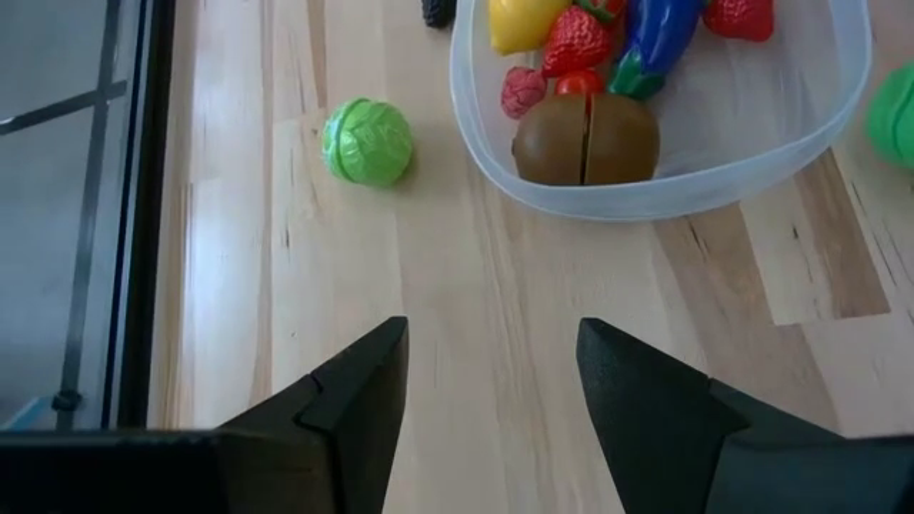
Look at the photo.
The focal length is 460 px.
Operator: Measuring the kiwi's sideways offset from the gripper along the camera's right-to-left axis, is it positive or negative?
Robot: negative
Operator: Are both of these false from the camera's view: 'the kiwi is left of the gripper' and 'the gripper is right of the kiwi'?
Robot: yes
